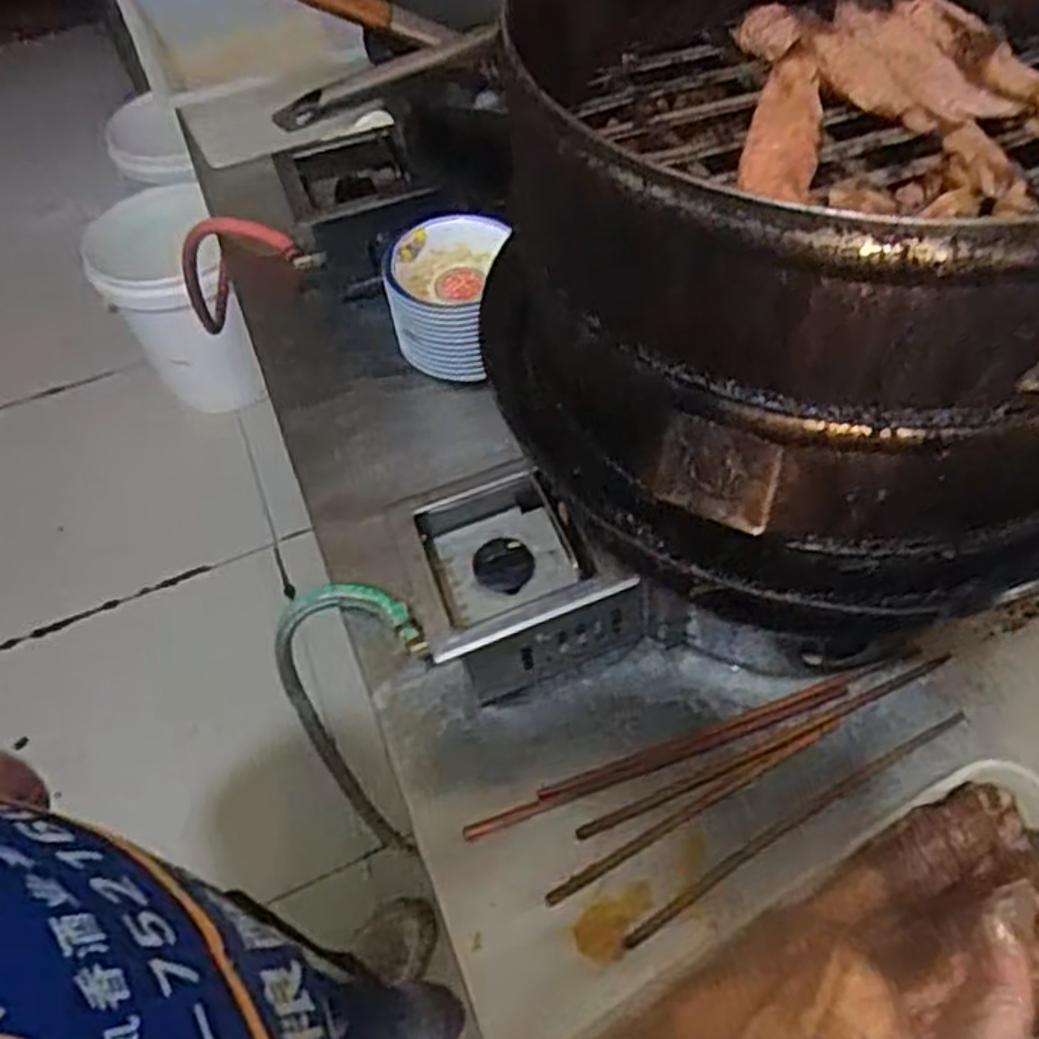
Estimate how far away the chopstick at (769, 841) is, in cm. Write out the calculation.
Endpoints: (623, 942), (956, 712)
Physical size ≈ 27.7 cm
Apparent size = √((956 − 623)² + (942 − 712)²) = 405 px
Focal length ≈ 930 px
Depth = focal length × physical size ÷ apparent size = 930 × 27.7 ÷ 405 = 63.6 cm
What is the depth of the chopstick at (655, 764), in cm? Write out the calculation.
Endpoints: (462, 831), (849, 686)
Physical size ≈ 29.7 cm
Apparent size = √((849 − 462)² + (831 − 686)²) = 413 px
Depth = focal length × physical size ÷ apparent size = 930 × 29.7 ÷ 413 = 66.9 cm
